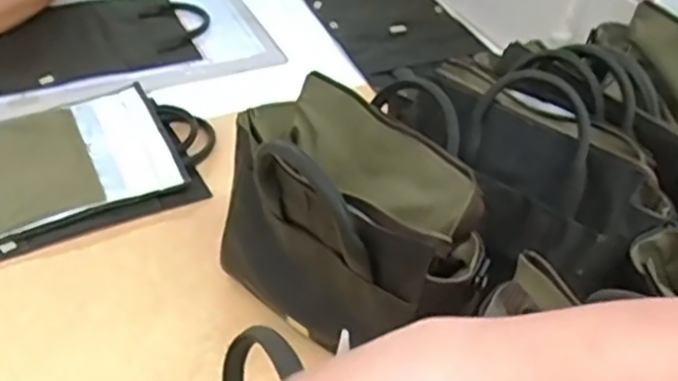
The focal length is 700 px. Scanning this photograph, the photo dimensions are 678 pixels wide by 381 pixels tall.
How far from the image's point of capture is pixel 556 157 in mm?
652

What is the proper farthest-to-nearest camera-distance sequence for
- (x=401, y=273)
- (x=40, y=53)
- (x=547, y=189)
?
(x=40, y=53) → (x=547, y=189) → (x=401, y=273)

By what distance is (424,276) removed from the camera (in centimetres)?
53.3

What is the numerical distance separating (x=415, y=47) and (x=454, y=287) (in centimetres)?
64.7

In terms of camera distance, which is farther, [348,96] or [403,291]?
[348,96]

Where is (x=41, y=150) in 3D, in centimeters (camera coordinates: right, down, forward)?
(-37.7, -5.1, 88.2)

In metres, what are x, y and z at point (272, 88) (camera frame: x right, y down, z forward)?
(-0.094, -0.145, 0.984)

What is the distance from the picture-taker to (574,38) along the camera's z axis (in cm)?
93.5

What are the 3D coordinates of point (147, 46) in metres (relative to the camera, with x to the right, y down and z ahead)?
(-0.288, -0.217, 1.048)

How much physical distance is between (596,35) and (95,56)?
69.0 centimetres

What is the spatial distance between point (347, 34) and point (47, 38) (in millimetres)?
459

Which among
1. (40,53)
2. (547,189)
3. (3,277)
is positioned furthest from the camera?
(40,53)

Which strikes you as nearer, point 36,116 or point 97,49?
point 36,116

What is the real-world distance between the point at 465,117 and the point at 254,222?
22.3cm

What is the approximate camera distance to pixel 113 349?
67.9 cm

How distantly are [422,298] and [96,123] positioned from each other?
0.529 metres

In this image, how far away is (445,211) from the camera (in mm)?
614

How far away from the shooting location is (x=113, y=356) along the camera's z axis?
67.4 cm

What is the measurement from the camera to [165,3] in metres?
1.134

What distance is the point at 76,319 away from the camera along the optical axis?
0.696 metres

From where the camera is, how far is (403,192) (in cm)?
64.6

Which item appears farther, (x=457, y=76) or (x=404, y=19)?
(x=404, y=19)

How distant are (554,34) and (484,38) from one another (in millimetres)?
196
